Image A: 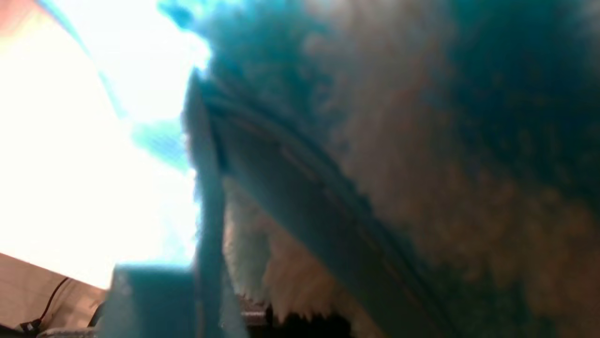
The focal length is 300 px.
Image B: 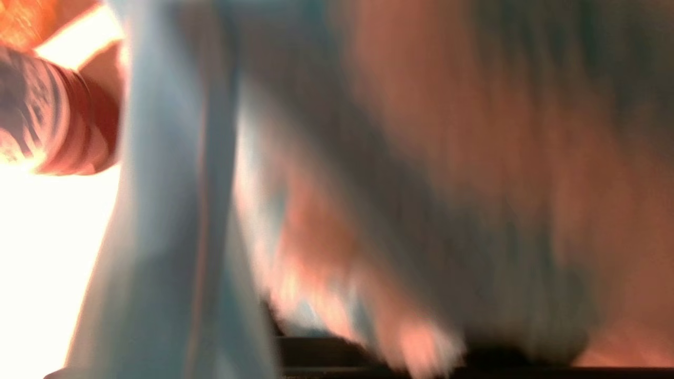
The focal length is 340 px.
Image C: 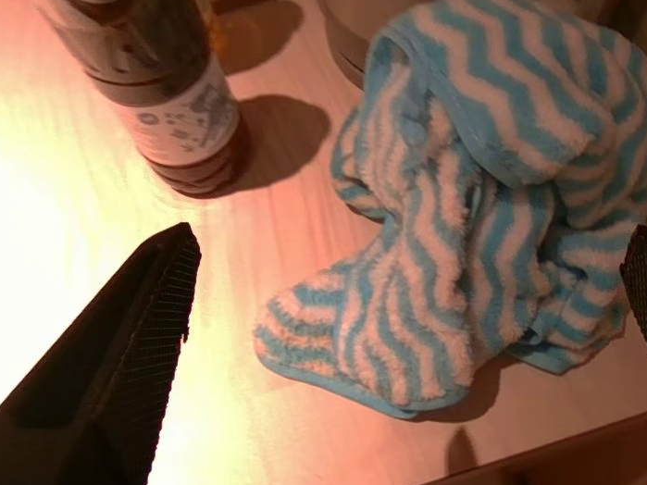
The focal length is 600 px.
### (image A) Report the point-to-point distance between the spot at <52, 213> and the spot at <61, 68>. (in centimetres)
16.7

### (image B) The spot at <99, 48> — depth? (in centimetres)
22.7

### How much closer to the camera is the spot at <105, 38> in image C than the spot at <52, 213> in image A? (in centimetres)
5.1

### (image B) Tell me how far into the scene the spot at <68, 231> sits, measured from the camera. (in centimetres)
22.9

